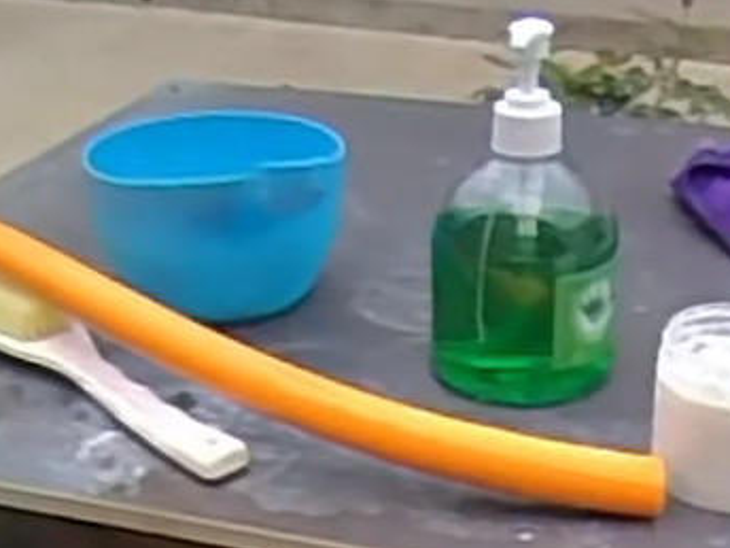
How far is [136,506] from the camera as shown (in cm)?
61.2

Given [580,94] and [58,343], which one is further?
[580,94]

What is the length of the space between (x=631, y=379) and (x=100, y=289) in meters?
0.289

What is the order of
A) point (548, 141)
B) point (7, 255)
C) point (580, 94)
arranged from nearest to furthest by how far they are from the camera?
point (548, 141), point (7, 255), point (580, 94)

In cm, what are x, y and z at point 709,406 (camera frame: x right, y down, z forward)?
(13.4, 5.2, 57.8)

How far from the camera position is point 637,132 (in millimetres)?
1130

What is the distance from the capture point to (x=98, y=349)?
709mm

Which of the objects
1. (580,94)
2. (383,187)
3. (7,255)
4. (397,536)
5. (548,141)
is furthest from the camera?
(580,94)

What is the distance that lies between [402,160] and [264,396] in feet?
1.471

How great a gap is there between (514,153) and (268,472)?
0.592 ft

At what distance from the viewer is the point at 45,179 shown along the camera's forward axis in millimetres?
1012

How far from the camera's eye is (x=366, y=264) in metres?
0.853

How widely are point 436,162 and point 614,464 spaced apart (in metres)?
0.472

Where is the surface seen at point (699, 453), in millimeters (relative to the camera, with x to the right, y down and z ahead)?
(131, 70, 583)

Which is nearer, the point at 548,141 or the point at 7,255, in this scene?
the point at 548,141

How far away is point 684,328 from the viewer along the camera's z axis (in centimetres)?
62.2

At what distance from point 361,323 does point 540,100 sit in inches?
6.72

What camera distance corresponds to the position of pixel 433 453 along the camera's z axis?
59.0cm

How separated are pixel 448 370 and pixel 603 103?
110.3 cm

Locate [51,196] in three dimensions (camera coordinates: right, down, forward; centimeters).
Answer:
(-20.4, -5.1, 97.8)

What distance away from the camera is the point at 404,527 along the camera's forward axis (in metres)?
0.584

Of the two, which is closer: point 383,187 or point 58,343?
point 58,343

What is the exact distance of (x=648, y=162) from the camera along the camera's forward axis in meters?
1.132
